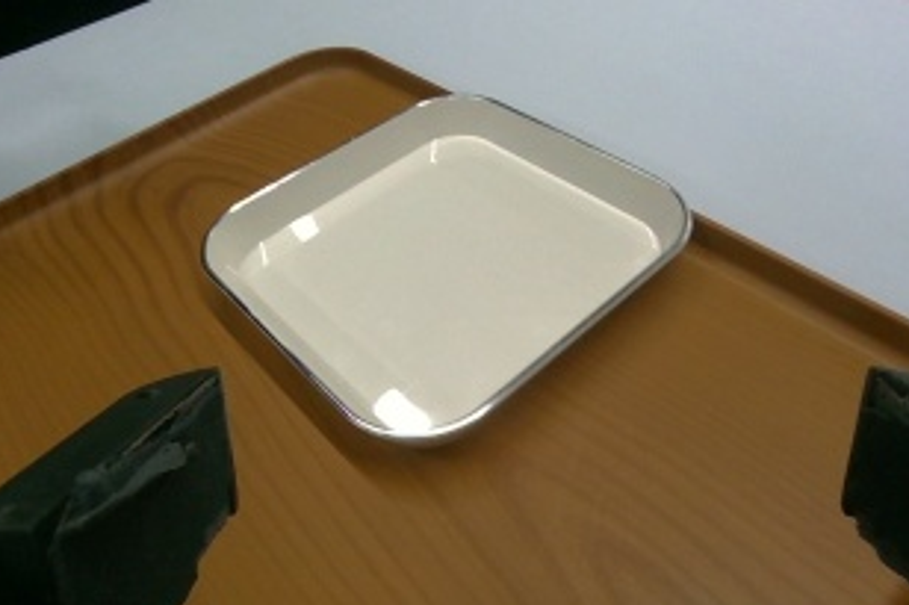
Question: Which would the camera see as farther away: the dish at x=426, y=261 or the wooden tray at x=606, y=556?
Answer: The dish is the more distant one.

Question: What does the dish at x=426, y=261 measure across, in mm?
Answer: About 148 mm, judging by the image.

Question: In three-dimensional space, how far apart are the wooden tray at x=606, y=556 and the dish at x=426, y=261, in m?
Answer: Around 0.137 m.

